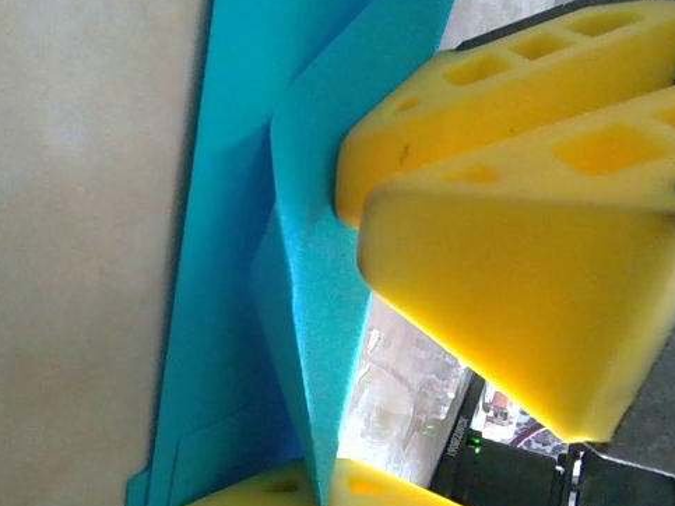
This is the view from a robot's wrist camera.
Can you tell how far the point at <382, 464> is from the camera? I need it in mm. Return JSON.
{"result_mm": 194}
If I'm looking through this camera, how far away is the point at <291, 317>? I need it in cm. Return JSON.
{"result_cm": 7.3}
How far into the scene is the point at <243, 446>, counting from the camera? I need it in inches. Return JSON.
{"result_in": 3.5}
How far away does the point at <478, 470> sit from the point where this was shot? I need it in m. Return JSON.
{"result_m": 0.351}
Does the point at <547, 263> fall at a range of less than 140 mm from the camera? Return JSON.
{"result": true}
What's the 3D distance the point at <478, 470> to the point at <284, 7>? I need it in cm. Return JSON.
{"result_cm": 34.1}
